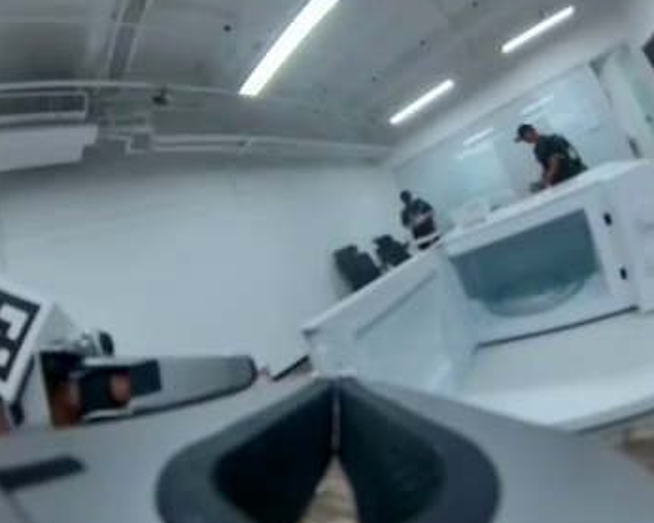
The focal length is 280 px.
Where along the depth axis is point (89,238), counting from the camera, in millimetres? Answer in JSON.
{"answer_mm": 2362}
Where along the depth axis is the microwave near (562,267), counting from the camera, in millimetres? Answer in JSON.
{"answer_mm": 604}
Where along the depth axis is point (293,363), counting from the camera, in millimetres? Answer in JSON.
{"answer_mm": 3446}
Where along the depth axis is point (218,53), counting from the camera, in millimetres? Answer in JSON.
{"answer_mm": 2720}
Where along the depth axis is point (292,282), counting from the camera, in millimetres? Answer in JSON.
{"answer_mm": 3766}
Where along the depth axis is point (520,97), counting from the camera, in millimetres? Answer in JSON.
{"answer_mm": 4038}
